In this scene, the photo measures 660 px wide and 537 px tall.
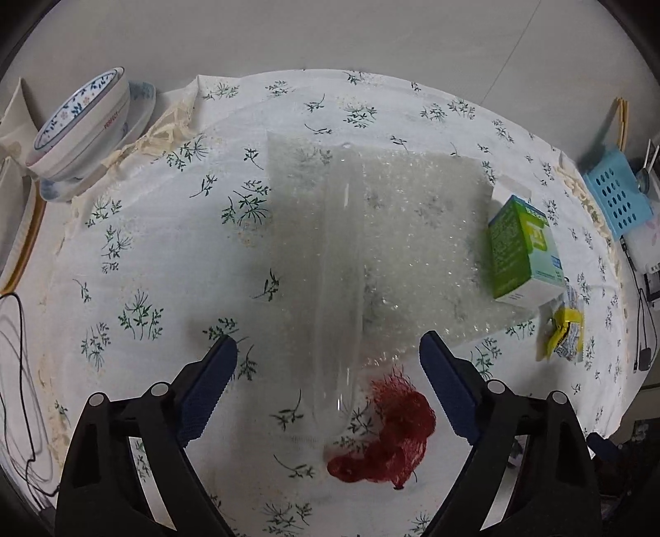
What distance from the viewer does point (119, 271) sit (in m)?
0.158

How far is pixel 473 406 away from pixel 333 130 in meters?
0.243

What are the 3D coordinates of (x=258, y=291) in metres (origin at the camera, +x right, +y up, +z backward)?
(-0.047, -0.013, -0.167)

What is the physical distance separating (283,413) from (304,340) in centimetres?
5.1

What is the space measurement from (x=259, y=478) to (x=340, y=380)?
3.71 inches

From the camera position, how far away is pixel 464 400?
0.069 meters

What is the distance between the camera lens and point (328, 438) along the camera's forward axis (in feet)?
0.466

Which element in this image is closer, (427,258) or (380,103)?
(427,258)

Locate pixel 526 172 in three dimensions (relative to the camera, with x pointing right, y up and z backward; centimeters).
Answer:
(27.3, 13.7, -24.9)

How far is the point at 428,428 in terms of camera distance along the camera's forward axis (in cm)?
13.3

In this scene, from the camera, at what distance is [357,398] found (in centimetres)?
15.2

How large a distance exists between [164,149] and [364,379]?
26.0 centimetres

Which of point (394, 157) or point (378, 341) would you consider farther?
point (394, 157)

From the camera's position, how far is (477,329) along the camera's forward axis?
0.174 m

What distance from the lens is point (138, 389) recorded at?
0.134 metres

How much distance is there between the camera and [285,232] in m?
0.182

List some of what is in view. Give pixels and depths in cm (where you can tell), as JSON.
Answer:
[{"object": "bubble wrap", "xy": [384, 240], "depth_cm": 18.8}, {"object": "red mesh net", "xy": [388, 438]}, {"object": "patterned bowl", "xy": [78, 128]}]

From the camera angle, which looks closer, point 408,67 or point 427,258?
point 427,258
